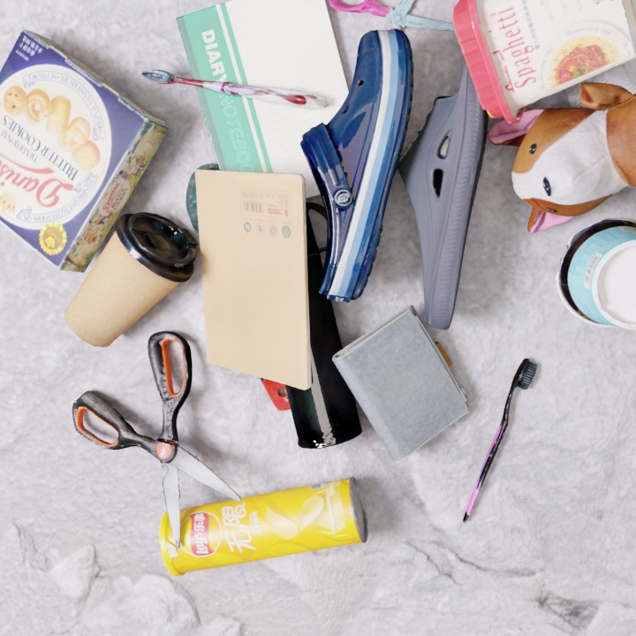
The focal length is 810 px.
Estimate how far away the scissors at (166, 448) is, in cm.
86.1
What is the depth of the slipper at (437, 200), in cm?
77.0
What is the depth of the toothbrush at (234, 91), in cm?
80.3
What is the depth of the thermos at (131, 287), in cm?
84.0
